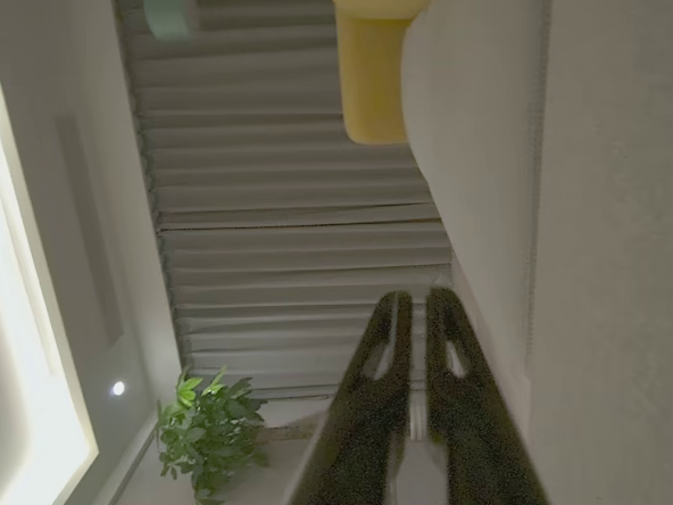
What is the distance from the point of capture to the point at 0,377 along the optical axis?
119.23 inches

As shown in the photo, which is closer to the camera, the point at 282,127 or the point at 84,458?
the point at 84,458

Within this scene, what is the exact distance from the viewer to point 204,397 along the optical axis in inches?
147.79

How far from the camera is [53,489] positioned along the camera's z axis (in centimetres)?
313.9

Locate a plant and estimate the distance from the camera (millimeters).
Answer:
[206,429], 3511 millimeters

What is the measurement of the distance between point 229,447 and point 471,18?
10.880 feet

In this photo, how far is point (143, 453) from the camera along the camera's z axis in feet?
13.422

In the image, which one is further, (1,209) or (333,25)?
(333,25)

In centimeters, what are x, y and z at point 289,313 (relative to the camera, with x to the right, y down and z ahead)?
(-34.6, 46.1, 430.3)

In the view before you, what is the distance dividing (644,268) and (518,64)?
1.304 ft

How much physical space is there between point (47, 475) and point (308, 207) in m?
2.215

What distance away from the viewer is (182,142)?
13.024 ft

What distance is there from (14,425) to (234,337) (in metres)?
1.603

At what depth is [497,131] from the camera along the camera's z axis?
2.035 feet

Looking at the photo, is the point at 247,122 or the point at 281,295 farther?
the point at 281,295

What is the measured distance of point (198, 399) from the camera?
12.270 feet

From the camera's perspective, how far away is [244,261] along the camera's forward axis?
419.8 centimetres

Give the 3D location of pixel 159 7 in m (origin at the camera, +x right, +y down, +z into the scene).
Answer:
(-0.921, -1.291, 3.109)
